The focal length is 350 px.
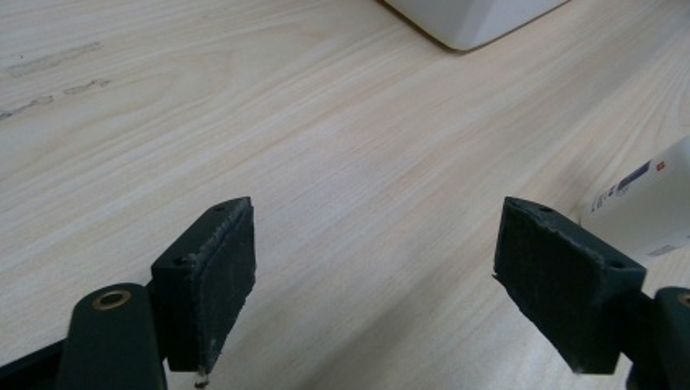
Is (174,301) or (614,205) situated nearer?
(174,301)

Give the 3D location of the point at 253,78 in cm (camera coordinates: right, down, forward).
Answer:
(-4.4, -5.7, 17.3)

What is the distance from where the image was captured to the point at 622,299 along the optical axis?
6.6 centimetres

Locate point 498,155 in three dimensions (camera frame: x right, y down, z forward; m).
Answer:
(0.076, -0.019, 0.171)

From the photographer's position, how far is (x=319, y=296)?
0.122 metres

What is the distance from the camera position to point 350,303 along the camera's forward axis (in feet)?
0.401

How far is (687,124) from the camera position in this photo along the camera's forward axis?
0.677 ft

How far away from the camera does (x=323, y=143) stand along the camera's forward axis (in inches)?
6.21

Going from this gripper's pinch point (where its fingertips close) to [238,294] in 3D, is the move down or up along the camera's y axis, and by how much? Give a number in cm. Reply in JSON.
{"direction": "down", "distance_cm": 1.8}

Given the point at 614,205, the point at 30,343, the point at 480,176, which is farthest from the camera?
the point at 480,176

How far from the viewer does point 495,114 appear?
186mm

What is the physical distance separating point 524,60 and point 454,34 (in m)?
0.060

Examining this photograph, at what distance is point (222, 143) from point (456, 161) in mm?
106

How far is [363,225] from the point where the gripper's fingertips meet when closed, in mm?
27

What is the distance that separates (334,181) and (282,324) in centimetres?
6.0

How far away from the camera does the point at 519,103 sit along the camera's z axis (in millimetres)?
194

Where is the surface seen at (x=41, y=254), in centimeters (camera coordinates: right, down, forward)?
(-10.0, 2.0, 11.6)

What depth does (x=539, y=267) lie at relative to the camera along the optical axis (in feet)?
0.268

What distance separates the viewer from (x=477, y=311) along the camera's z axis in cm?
12.7

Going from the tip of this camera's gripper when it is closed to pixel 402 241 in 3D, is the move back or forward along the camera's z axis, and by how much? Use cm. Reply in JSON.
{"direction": "forward", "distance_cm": 2.6}

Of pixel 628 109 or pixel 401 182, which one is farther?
pixel 628 109

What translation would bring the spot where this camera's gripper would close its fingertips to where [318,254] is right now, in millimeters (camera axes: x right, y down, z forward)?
(-20, 15, 17)

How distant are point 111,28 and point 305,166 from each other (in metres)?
0.128

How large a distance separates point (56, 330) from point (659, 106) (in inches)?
12.35

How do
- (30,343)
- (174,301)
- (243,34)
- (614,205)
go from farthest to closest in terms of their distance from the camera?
(243,34)
(614,205)
(30,343)
(174,301)

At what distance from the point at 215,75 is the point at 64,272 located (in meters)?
0.105
